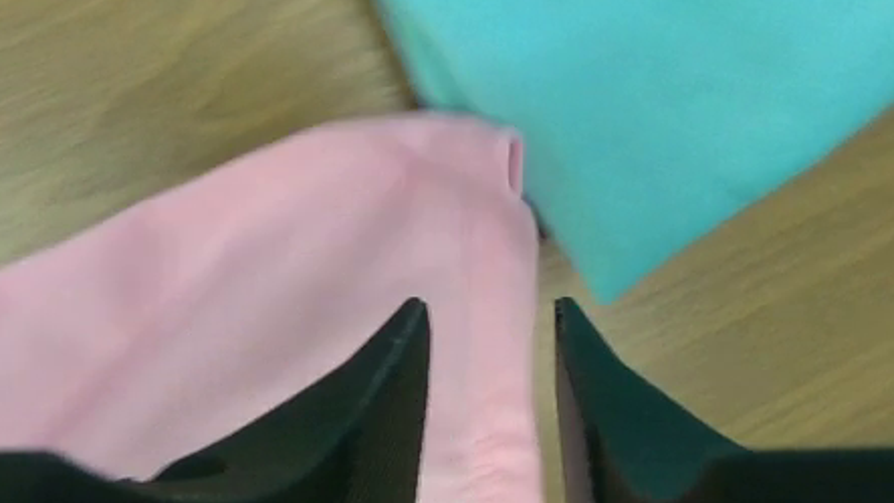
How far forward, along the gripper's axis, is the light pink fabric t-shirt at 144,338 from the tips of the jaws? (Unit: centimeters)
2.7 cm.
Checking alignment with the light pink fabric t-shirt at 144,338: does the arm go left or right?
Left.
